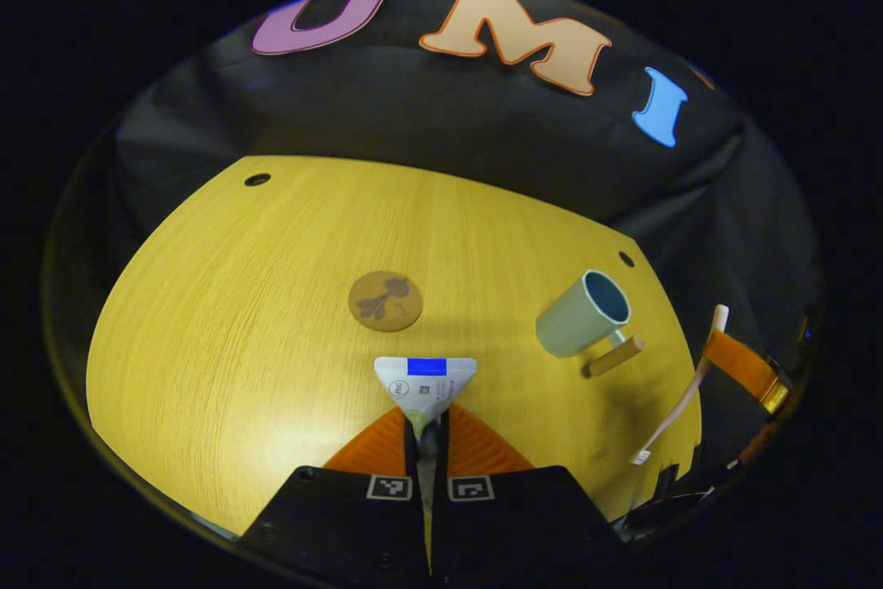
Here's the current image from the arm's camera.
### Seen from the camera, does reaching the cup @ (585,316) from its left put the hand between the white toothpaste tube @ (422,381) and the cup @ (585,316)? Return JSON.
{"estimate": "yes"}

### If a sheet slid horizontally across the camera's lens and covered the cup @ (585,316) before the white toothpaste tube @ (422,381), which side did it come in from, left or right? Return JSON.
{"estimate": "right"}

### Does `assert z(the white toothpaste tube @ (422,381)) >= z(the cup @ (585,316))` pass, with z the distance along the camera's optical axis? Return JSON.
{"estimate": "no"}

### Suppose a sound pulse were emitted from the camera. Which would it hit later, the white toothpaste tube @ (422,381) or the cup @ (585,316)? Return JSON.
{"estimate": "the cup"}

